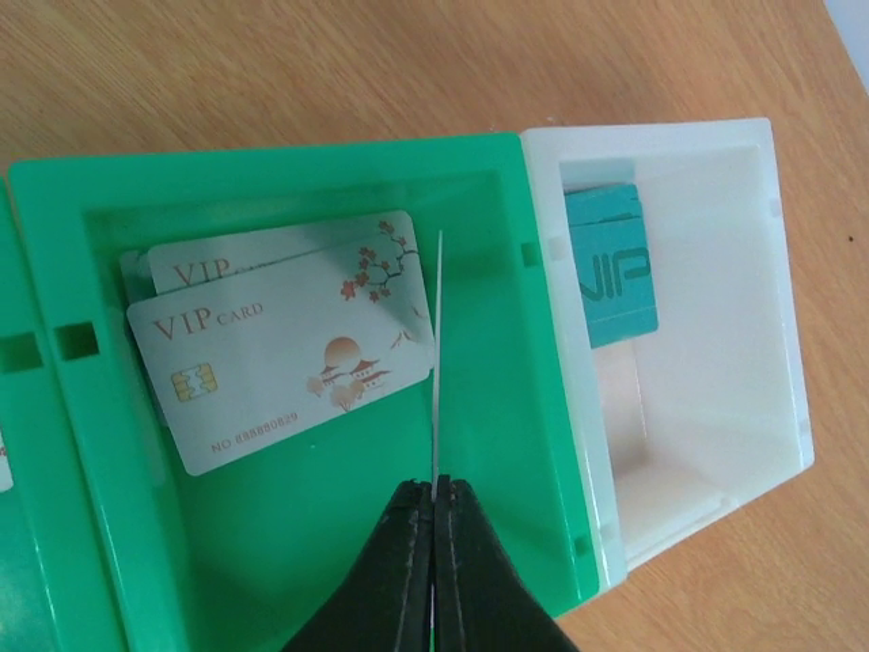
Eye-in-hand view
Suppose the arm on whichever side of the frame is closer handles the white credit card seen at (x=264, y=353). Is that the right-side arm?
No.
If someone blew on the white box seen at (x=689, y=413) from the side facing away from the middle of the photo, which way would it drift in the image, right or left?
Left.
